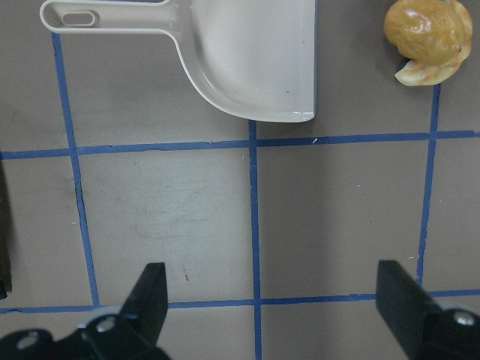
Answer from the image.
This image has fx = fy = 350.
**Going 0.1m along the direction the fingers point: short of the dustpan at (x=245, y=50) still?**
yes

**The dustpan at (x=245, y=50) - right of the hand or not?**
no

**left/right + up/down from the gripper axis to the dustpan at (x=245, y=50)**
left: 0.019m / up: 0.137m

